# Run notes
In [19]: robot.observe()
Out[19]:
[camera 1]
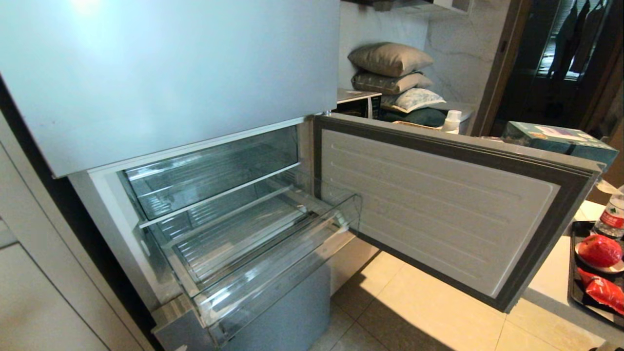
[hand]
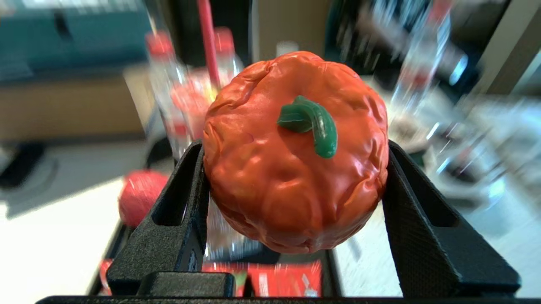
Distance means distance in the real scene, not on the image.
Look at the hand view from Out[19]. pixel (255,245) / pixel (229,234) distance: 3.7 centimeters
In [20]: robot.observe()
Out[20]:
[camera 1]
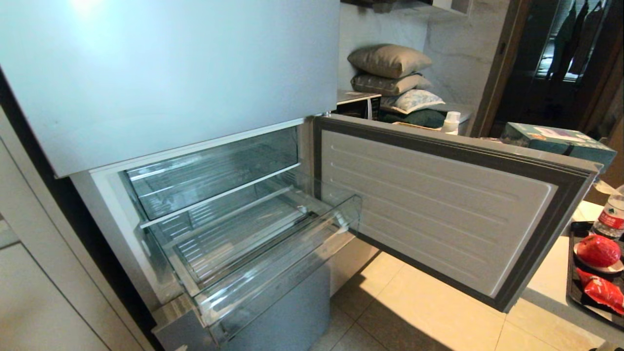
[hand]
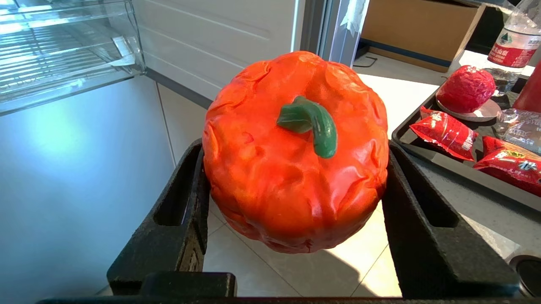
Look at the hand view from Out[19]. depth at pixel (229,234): 35.6 centimeters
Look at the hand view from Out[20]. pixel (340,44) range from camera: 38.2 centimeters
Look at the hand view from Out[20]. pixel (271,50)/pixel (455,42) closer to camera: pixel (271,50)
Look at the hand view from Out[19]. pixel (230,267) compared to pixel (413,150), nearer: pixel (230,267)
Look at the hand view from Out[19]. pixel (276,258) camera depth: 35.5 centimeters
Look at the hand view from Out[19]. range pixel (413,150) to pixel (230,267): 35.6 centimeters
